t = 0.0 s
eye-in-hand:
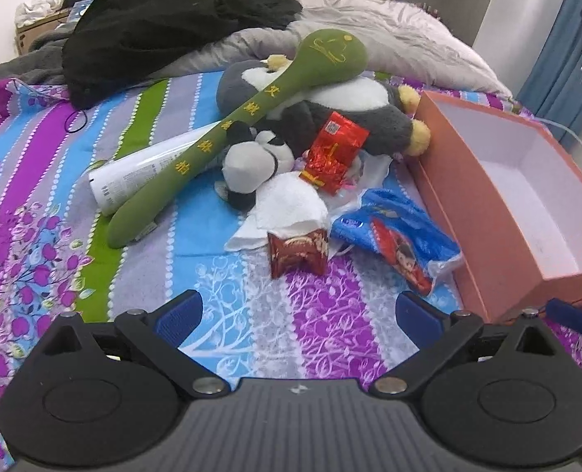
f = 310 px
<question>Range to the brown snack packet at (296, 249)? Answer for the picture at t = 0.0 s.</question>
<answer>approx. 12.4 inches</answer>
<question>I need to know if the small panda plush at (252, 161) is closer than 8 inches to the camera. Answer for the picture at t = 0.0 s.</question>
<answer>no</answer>
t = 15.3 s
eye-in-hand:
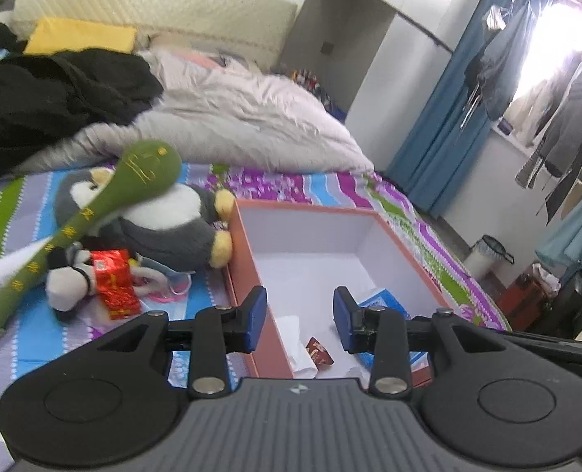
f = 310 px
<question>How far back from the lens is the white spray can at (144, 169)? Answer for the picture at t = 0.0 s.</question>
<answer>approx. 13.0 inches</answer>
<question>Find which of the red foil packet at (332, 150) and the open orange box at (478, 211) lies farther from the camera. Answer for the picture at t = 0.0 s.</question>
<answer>the red foil packet</answer>
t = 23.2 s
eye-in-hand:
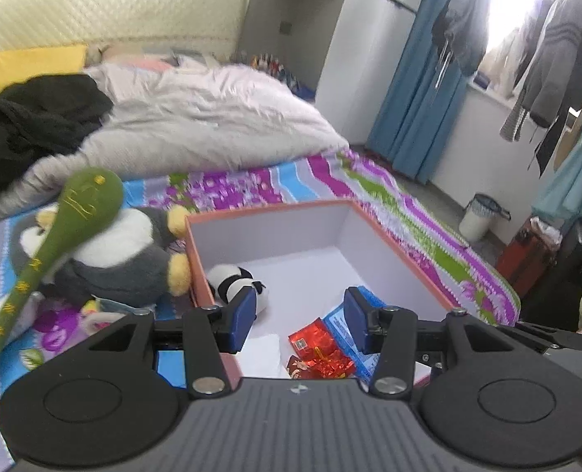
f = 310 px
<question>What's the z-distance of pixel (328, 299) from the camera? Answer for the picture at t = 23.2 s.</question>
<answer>approx. 20.7 inches</answer>
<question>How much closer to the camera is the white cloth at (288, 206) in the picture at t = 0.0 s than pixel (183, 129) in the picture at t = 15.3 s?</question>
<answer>12.2 inches</answer>
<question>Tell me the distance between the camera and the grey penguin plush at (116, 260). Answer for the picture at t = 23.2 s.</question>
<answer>approx. 14.4 inches</answer>
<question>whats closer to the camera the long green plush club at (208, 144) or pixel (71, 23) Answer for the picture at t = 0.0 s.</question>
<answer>the long green plush club at (208, 144)</answer>
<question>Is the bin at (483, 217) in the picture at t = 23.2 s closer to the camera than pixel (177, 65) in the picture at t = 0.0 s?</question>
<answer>no</answer>
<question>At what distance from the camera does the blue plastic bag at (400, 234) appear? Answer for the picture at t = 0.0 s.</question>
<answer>approx. 12.8 inches</answer>
